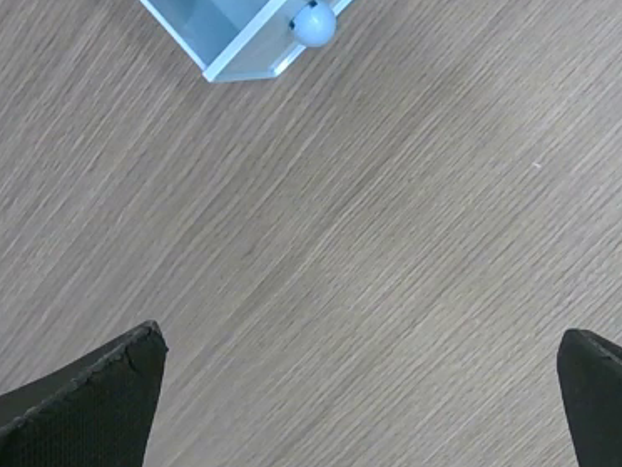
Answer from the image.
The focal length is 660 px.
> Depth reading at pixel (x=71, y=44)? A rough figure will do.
Approx. 34 cm.
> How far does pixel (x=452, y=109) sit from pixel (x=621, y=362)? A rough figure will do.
Approx. 21 cm.
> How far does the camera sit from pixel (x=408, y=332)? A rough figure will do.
Approx. 33 cm.
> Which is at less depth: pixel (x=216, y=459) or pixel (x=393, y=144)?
Pixel (x=393, y=144).
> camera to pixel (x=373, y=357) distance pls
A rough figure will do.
Approx. 34 cm.
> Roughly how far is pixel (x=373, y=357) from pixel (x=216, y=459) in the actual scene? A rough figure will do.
Approx. 11 cm.
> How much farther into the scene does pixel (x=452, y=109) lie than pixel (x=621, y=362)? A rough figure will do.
Approx. 19 cm.
